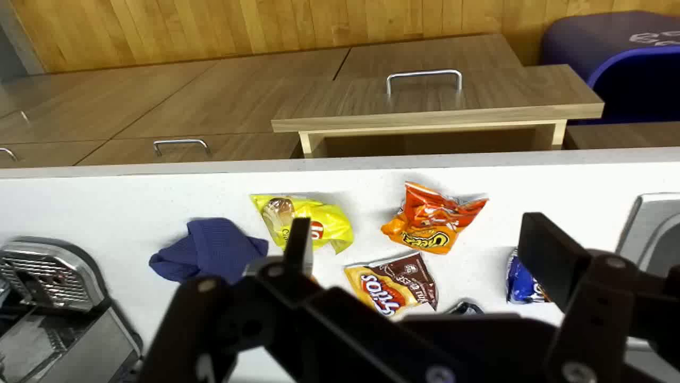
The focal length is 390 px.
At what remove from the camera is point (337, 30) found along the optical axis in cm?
124.3

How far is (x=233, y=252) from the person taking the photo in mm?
596

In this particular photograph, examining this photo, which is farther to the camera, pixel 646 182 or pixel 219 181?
pixel 219 181

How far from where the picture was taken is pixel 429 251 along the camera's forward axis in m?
0.543

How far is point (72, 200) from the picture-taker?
65.4 cm

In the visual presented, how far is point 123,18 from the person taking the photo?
52.87 inches

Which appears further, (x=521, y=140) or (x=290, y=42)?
(x=290, y=42)

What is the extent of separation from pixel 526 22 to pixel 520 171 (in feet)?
2.831

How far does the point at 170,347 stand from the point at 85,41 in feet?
5.603

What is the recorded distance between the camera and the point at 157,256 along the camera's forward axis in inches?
24.02

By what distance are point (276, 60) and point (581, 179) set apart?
0.932 m

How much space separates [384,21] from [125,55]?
0.952 m

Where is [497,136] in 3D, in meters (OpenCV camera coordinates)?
(0.249, -0.081, 0.627)

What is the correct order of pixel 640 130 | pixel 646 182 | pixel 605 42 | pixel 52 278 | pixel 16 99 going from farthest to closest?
pixel 16 99 > pixel 605 42 > pixel 52 278 > pixel 640 130 > pixel 646 182

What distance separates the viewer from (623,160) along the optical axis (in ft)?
1.524

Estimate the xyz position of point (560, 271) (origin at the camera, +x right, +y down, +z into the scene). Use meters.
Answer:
(0.072, 0.028, 0.130)

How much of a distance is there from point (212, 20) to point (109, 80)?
389 millimetres

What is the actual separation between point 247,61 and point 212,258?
2.687 feet

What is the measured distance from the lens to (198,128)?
80.9 cm

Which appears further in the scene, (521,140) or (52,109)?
(52,109)

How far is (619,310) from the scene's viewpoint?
8.6cm

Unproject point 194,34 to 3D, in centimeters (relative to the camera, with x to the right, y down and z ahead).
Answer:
(-51.3, -52.3, 133.5)

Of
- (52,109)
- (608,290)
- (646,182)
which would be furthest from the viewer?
(52,109)
